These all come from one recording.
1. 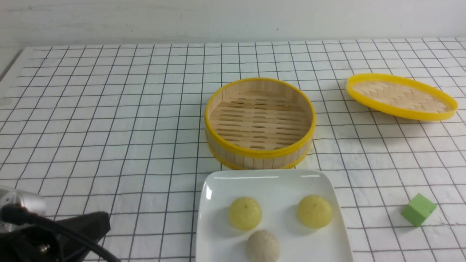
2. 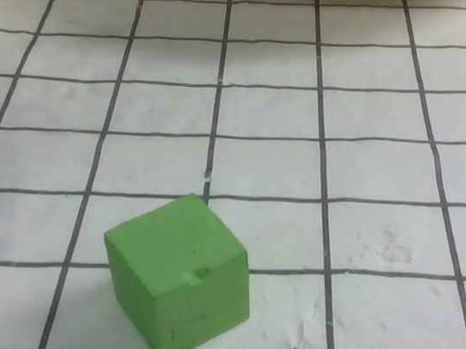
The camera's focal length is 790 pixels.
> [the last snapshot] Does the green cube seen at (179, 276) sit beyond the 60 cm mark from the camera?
No.
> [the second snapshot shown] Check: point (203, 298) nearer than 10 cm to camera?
No.
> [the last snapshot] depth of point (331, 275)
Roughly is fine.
About 29 cm from the camera.
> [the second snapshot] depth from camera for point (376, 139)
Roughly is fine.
35 cm from the camera.
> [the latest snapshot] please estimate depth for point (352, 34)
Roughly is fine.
42 cm or so.
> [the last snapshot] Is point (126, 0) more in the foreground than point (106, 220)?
No.
